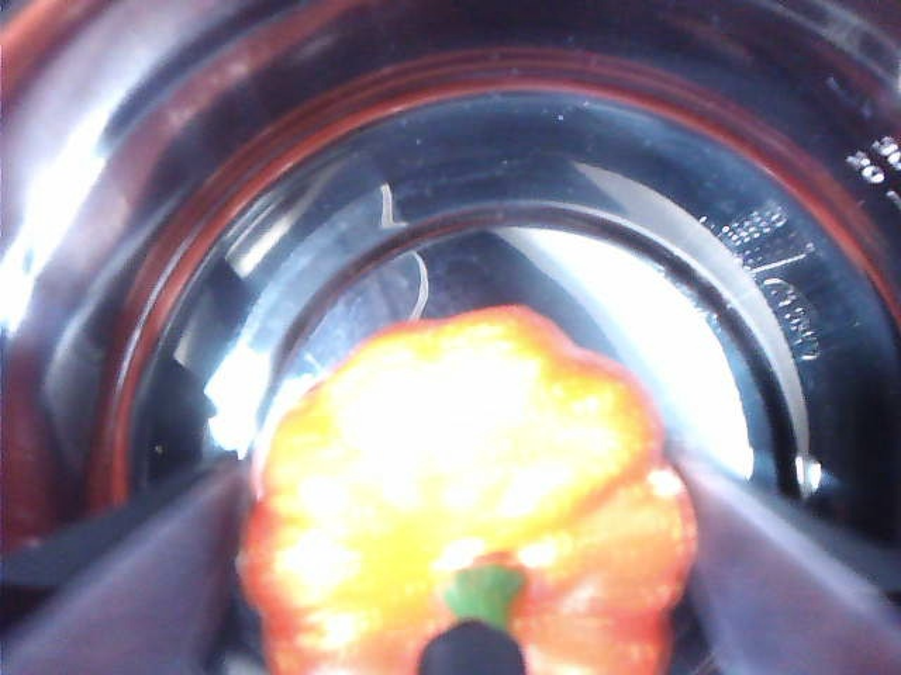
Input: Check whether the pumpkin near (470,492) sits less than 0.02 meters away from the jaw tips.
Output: no
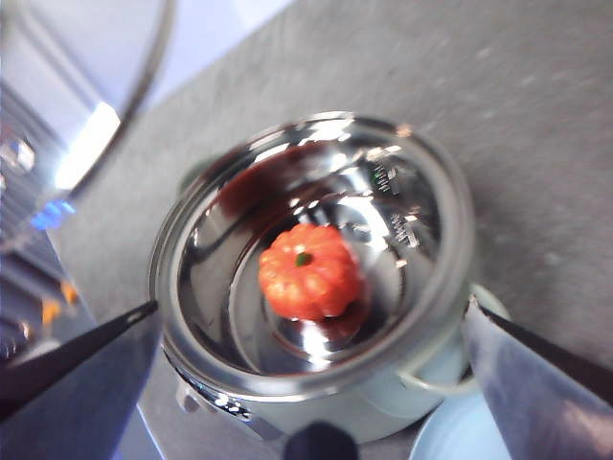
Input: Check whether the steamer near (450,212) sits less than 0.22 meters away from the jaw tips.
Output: yes
